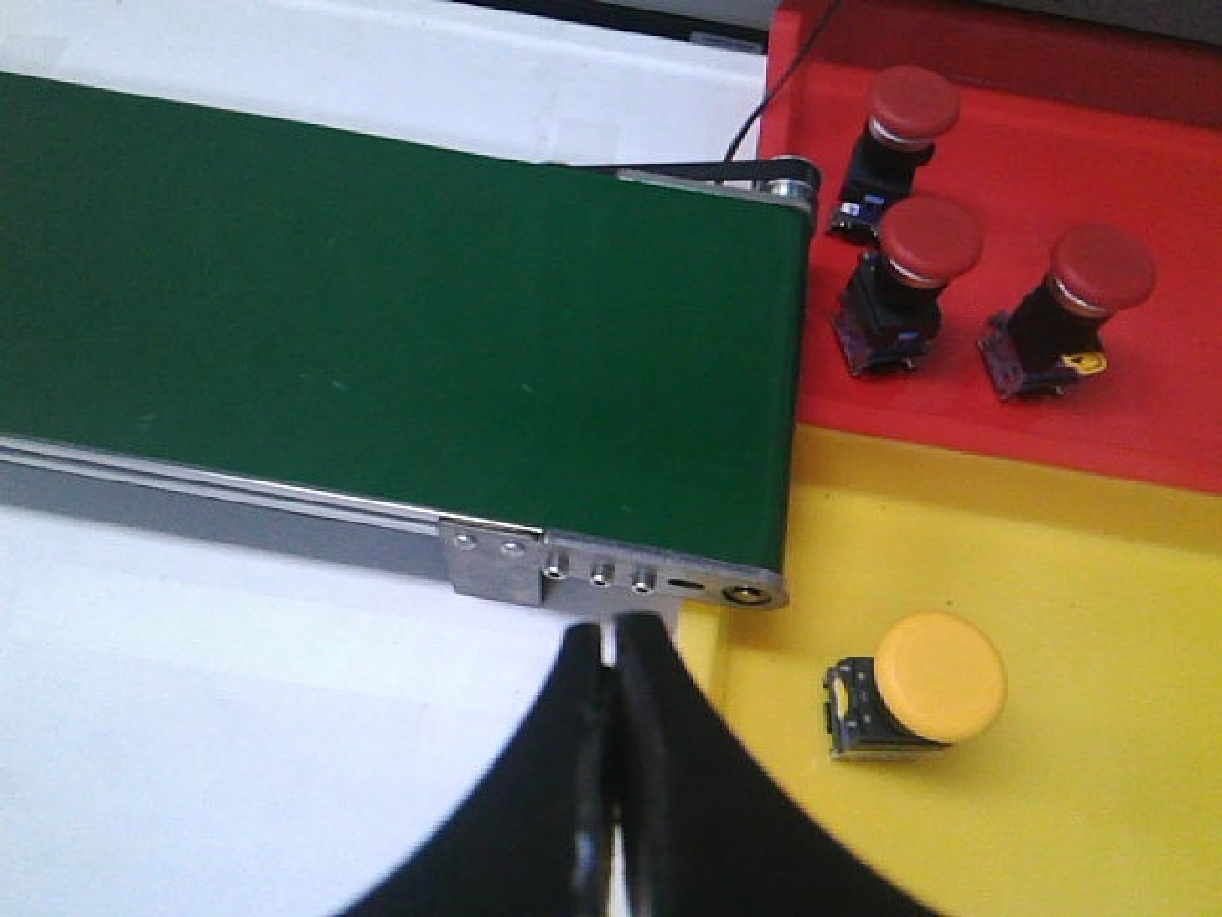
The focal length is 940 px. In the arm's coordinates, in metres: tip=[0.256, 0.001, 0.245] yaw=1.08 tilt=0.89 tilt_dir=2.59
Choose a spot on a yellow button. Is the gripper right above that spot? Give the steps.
Yellow button: at (940, 673)
Spot straight below the gripper: (578, 886)
Error right in the picture ≈ 0.103 m
Error up in the picture ≈ 0.049 m
Picture right, in the arm's axes = (cos(yaw), sin(yaw)) = (cos(1.08), sin(1.08)) = (0.471, 0.882)
Picture up, in the arm's axes = (-sin(yaw), cos(yaw)) = (-0.882, 0.471)
Move = error right * picture right + error up * picture up = 0.103 * (0.471, 0.882) + 0.049 * (-0.882, 0.471) = (0.005, 0.114) m
Target = tip + move = (0.256, 0.001) + (0.005, 0.114) = (0.261, 0.115) m
Distance to move = sqrt(0.005^2 + 0.114^2) = 0.114 m
Lined up (within 0.02 m)? 0.114 >= 0.02, so no
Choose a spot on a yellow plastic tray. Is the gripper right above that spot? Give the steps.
Yellow plastic tray: at (1083, 807)
Spot straight below the gripper: (578, 886)
Error right in the picture ≈ 0.178 m
Error up in the picture ≈ 0.025 m
Picture right, in the arm's axes = (cos(yaw), sin(yaw)) = (cos(1.08), sin(1.08)) = (0.471, 0.882)
Picture up, in the arm's axes = (-sin(yaw), cos(yaw)) = (-0.882, 0.471)
Move = error right * picture right + error up * picture up = 0.178 * (0.471, 0.882) + 0.025 * (-0.882, 0.471) = (0.062, 0.169) m
Target = tip + move = (0.256, 0.001) + (0.062, 0.169) = (0.318, 0.170) m
Distance to move = sqrt(0.062^2 + 0.169^2) = 0.180 m
Lined up (within 0.02 m)? 0.180 >= 0.02, so no
